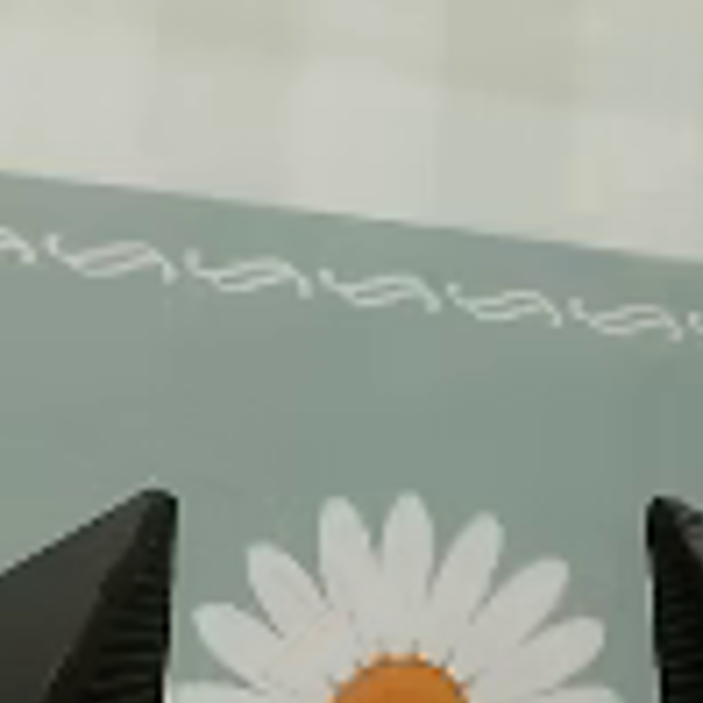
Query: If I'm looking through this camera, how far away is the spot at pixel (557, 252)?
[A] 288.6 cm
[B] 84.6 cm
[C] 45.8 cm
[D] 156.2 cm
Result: [C]
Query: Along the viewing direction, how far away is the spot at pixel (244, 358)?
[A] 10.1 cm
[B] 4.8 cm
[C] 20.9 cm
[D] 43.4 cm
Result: [D]
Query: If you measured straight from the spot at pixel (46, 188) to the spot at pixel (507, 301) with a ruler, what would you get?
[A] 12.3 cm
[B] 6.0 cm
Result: [A]
